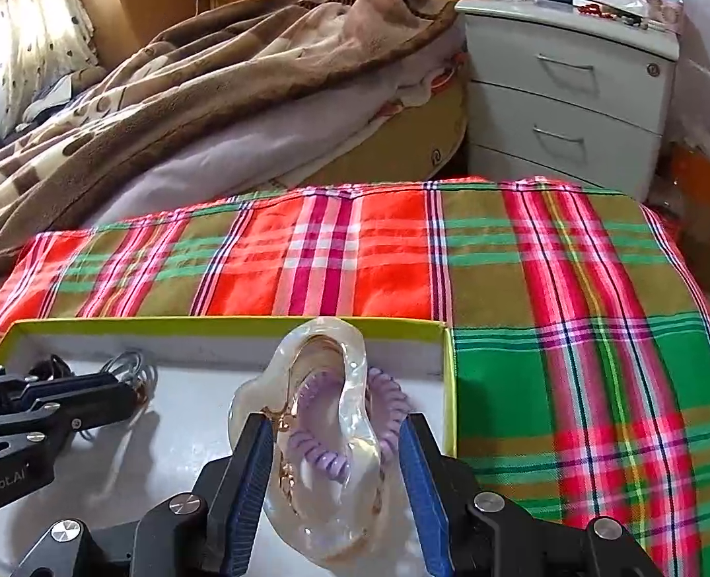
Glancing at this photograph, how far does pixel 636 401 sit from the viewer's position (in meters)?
0.146

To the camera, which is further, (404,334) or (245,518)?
(404,334)

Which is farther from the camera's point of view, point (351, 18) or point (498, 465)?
point (351, 18)

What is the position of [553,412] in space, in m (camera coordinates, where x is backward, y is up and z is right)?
(-0.153, -0.051, 0.086)

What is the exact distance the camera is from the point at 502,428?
153 millimetres

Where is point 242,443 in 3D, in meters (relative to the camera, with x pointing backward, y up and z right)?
(-0.094, -0.038, -0.028)

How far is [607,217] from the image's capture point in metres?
0.233

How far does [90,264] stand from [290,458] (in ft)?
0.848

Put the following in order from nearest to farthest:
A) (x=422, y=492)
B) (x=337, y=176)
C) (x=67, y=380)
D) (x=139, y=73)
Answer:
(x=422, y=492)
(x=67, y=380)
(x=337, y=176)
(x=139, y=73)

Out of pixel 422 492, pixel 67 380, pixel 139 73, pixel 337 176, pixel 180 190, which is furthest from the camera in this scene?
pixel 139 73

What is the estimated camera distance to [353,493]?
104 millimetres

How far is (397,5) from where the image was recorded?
63.4 centimetres

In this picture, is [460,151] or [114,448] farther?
[460,151]

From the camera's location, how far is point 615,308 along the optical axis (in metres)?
0.181

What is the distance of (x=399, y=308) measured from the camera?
0.205 m

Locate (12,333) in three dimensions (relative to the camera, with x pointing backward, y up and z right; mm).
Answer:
(-202, -25, -231)

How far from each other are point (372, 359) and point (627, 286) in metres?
0.151

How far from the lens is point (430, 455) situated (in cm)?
9.3

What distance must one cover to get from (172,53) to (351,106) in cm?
80.8

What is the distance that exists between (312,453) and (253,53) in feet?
3.238

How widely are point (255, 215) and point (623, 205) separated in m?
0.265

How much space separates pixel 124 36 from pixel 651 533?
2213 millimetres

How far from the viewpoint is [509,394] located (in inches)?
6.44
